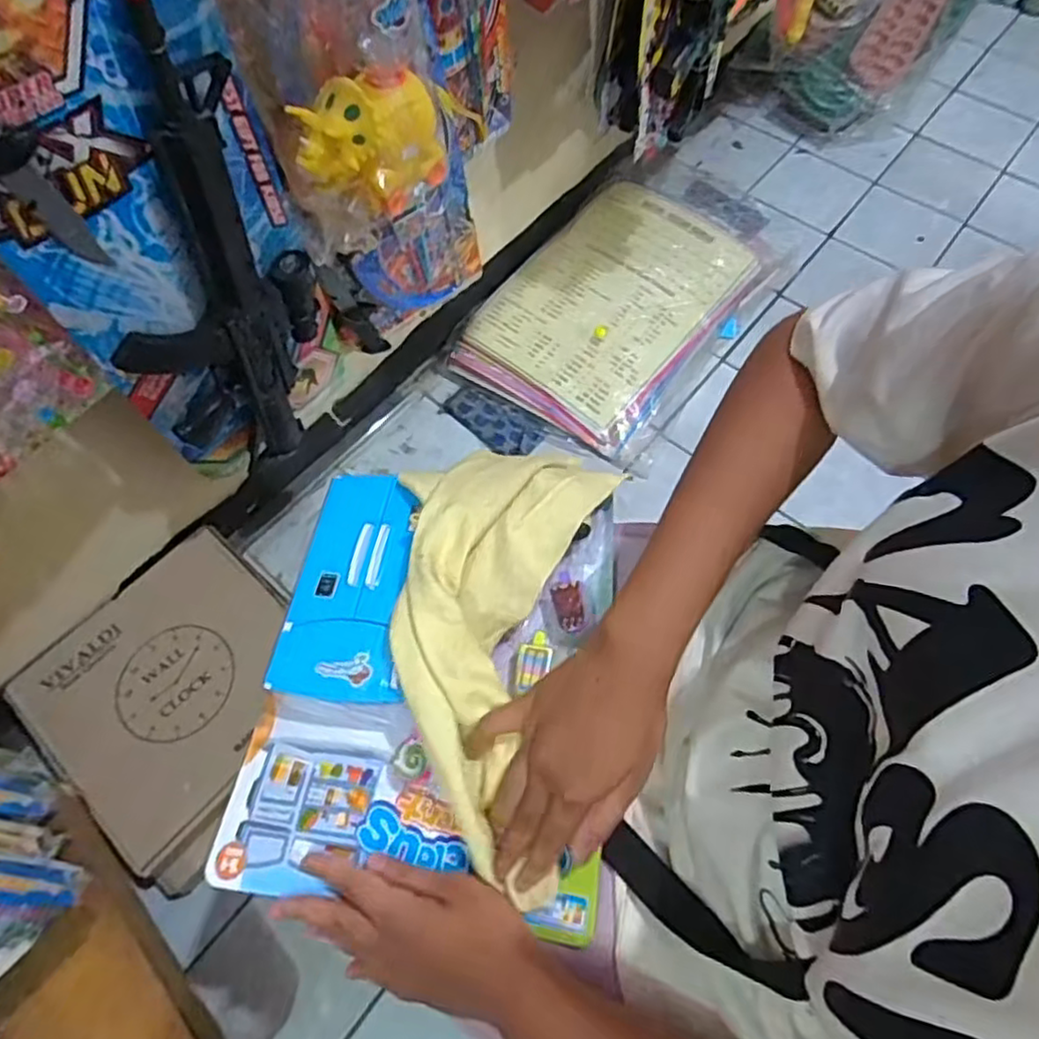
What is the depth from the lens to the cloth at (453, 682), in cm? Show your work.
Edge pixels: (608, 471), (483, 880)
Physical size across the view ≈ 27.8 cm
Size in pixels = sqrt((608 - 483)^2 + (880 - 471)^2) = 428 px
Focal length ≈ 690 px
Distance = focal length * physical size / size in pixels = 690 * 27.8 / 428 = 44.8 cm
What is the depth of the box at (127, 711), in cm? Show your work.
Edge pixels: (63, 777), (282, 601)
Physical size across the view ≈ 38.1 cm
Size in pixels = sqrt((282 - 63)^2 + (777 - 601)^2) = 281 px
Distance = focal length * physical size / size in pixels = 690 * 38.1 / 281 = 93.6 cm
